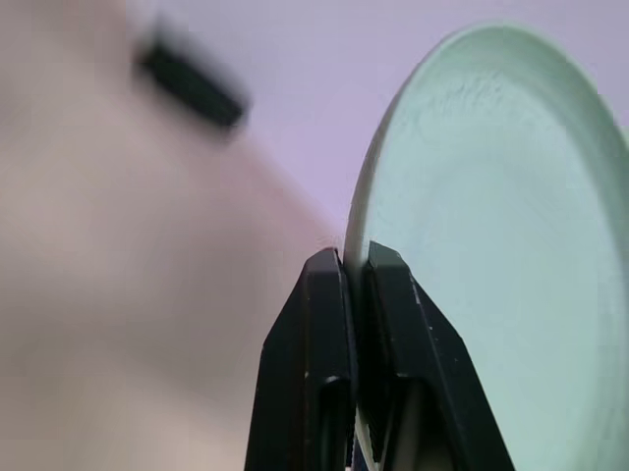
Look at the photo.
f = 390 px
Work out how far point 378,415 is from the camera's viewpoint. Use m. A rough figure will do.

I'd estimate 0.07 m.

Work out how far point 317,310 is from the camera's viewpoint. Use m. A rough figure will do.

I'd estimate 0.07 m.

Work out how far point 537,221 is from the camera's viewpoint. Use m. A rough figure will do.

I'd estimate 0.17 m.

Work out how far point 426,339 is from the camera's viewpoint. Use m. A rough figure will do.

I'd estimate 0.06 m.

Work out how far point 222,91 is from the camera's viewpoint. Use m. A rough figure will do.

I'd estimate 0.50 m.

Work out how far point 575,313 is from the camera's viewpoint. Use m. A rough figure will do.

I'd estimate 0.18 m.

